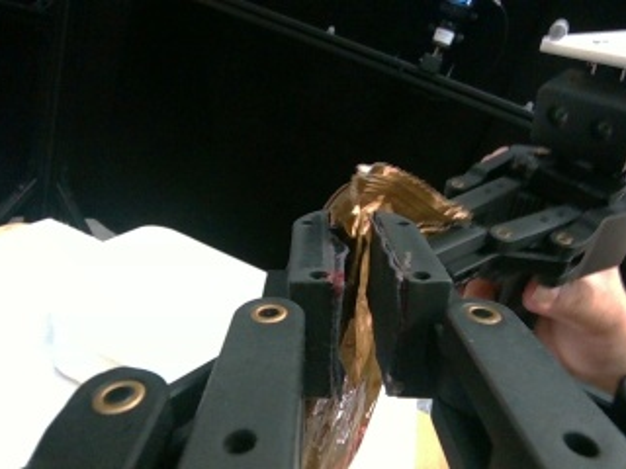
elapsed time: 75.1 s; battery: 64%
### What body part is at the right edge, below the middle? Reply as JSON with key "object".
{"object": "hand"}

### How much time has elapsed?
75.1 s

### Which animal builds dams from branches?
The beaver

### Of the two, point (208, 204) and point (482, 313), which is closest to the camera?
Point (482, 313).

### Estimate the camera's range to point (270, 352). [centimetres]
6.3 cm.

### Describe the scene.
A dark gripper in the foreground pinches a shiny, crinkled wrapper. Another dark mechanical device and part of a person's hand are on the right. Bright white shapes fill the lower left, against a mostly black background.

### Range to the point seen at (400, 196) (centimetres)?
16.9 cm.

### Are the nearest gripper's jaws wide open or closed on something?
They are closed on something, pinching it between them.

### which one closer to camera, point (300, 155) or point (26, 194)?
Point (300, 155).

